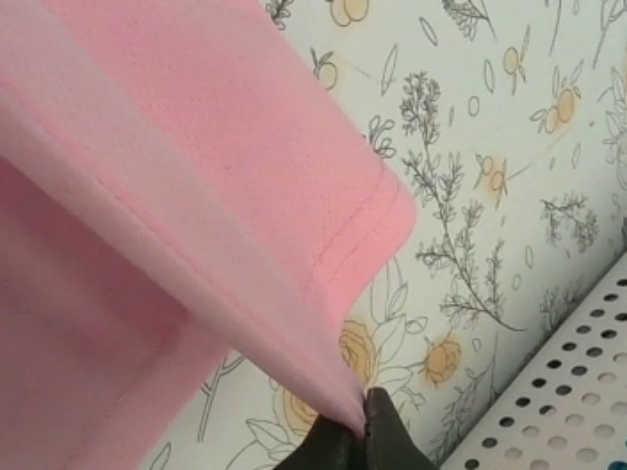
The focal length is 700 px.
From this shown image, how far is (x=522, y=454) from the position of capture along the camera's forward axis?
0.235m

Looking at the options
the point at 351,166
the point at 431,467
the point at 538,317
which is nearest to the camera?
the point at 431,467

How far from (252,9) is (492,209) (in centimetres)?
12.1

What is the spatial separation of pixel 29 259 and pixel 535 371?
0.198 metres

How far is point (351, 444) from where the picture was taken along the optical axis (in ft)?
0.355

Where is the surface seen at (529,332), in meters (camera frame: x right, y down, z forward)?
(0.091, 0.041, 0.288)

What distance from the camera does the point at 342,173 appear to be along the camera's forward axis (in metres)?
0.189

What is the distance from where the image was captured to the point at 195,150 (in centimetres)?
16.0

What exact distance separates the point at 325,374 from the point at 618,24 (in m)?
0.218

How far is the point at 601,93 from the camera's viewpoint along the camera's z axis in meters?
0.279

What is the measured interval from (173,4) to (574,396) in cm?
19.0

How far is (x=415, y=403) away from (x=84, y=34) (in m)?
0.164

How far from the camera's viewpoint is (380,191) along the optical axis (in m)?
0.200

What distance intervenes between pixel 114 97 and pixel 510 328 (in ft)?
0.626

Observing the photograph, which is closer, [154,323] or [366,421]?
[366,421]

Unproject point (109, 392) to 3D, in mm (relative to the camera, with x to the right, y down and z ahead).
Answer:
(-47, 36, 161)

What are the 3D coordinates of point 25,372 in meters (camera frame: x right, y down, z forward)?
(-0.060, 0.029, 0.147)

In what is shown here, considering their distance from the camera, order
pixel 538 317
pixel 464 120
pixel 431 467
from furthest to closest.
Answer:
pixel 538 317
pixel 464 120
pixel 431 467

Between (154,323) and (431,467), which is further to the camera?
(154,323)

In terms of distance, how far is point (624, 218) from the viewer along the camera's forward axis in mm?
321

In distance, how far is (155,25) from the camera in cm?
15.0

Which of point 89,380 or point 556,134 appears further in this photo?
point 556,134

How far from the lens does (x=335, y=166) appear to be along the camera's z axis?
18.7 cm
